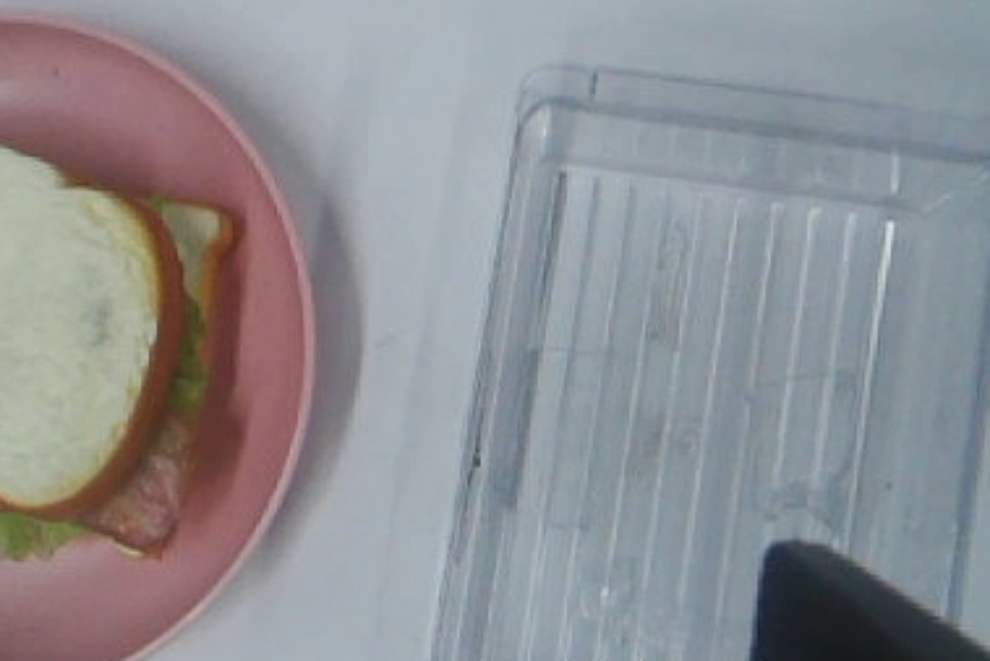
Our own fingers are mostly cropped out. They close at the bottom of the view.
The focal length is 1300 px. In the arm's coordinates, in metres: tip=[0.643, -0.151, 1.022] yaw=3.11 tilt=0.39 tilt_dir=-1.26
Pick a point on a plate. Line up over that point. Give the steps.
Plate: pixel (252, 526)
Spot straight below the gripper: (432, 424)
Error right in the image ≈ -0.051 m
Error up in the image ≈ -0.029 m
Image right, in the arm's axes = (cos(yaw), sin(yaw)) = (cos(3.11), sin(3.11)) = (-1.000, 0.032)
Image up, in the arm's axes = (-sin(yaw), cos(yaw)) = (-0.032, -1.000)
Move = error right × image right + error up × image up = -0.051 × (-1.000, 0.032) + (-0.029) × (-0.032, -1.000) = (0.052, 0.027) m
Goal = tip + move = (0.643, -0.151) + (0.052, 0.027) = (0.695, -0.124) m
Length of the move = √(0.052² + 0.027²) = 0.059 m
Already lined up (within 0.02 m)? 0.059 ≥ 0.02, so no
